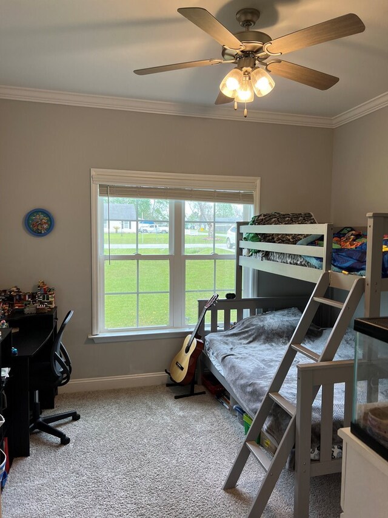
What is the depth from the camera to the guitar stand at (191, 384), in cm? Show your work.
Opposite edges: (166, 386), (202, 386)
Actual span across the line of sight: about 31.9 cm
Span in the image = 202 - 166 = 36 px
Focal length: about 360 px
Depth = focal length * actual span / span in the image = 360 * 31.9 / 36 = 319.0 cm
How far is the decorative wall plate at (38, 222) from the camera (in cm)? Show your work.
Opposite edges: (23, 222), (54, 222)
Actual span across the line of sight: about 26.7 cm
Span in the image = 54 - 23 = 31 px
Depth = focal length * actual span / span in the image = 360 * 26.7 / 31 = 310.1 cm
